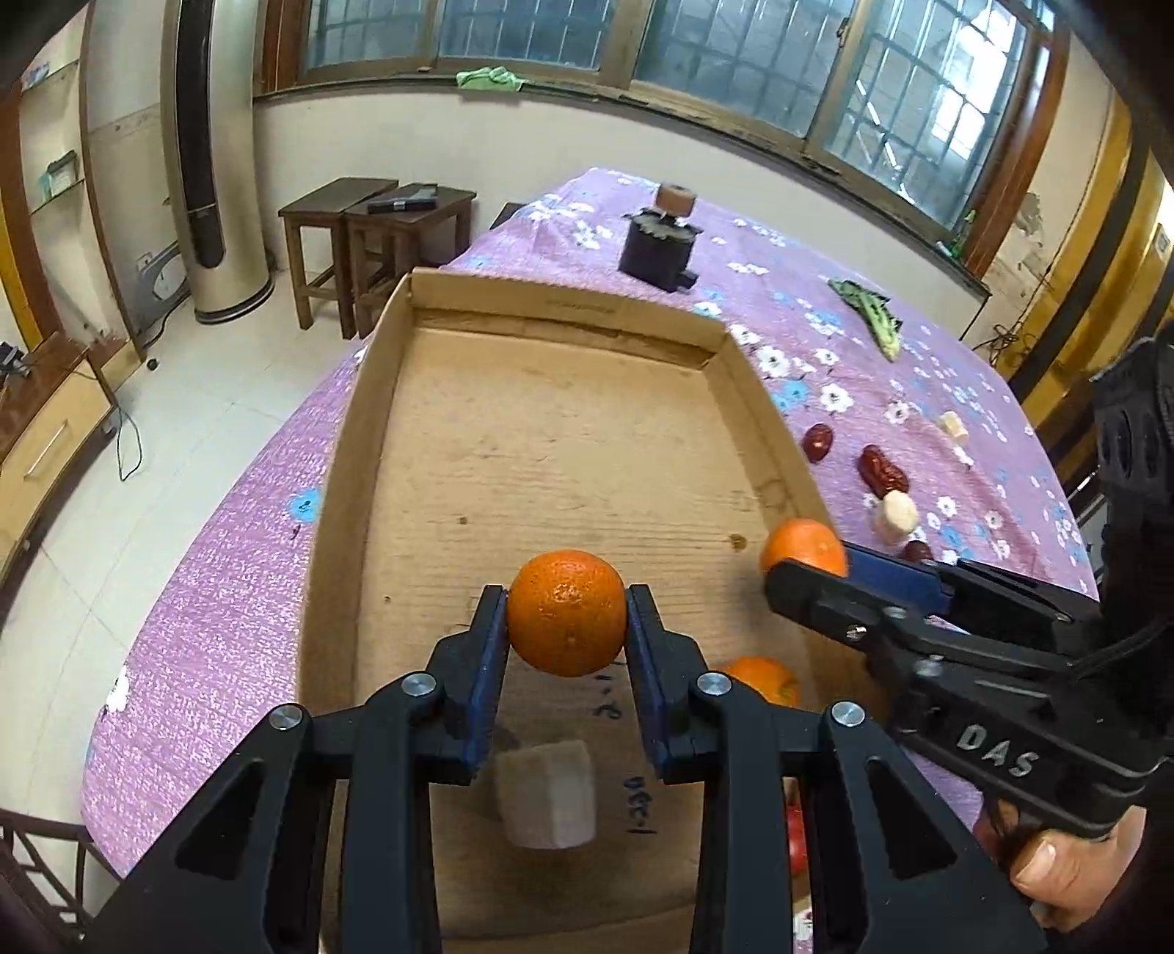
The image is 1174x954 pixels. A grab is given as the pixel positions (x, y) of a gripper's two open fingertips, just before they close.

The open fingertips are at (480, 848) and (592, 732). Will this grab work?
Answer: Yes

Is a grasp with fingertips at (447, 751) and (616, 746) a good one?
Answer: Yes

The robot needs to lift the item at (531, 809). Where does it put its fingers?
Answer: [[457, 796], [611, 786]]

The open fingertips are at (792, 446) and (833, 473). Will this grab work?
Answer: No

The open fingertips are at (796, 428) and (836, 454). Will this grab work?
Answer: Yes

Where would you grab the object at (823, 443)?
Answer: [[793, 423], [839, 463]]

